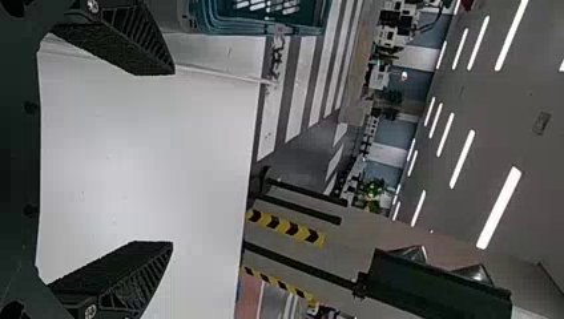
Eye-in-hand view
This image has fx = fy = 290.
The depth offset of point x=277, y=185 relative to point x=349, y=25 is -1.85 meters.
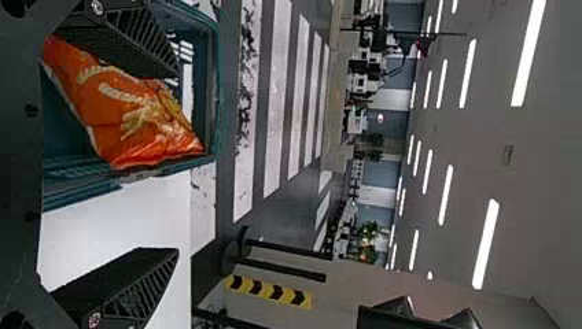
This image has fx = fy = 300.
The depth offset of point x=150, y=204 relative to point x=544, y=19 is -2.59 meters.
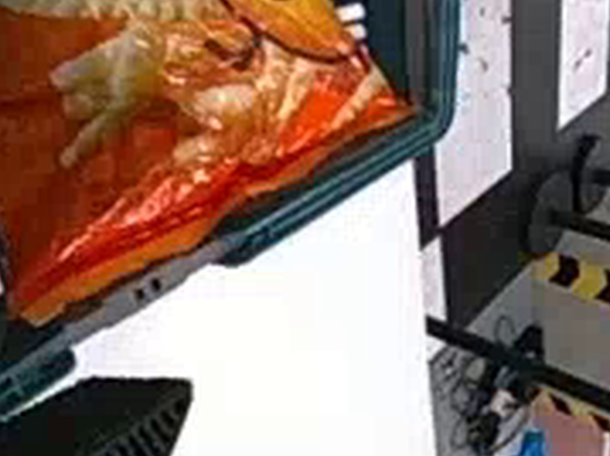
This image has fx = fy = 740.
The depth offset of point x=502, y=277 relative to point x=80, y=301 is 2.29 meters.
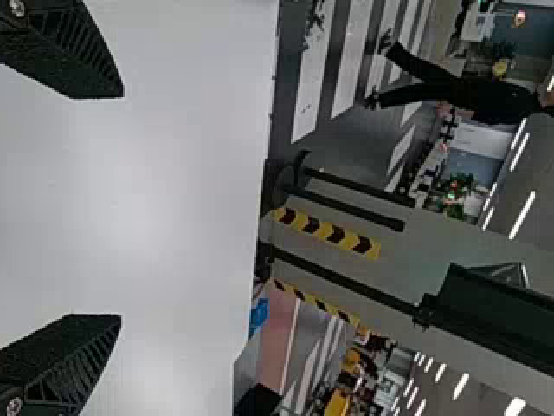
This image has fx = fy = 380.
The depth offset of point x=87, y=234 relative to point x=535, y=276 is -2.08 meters.
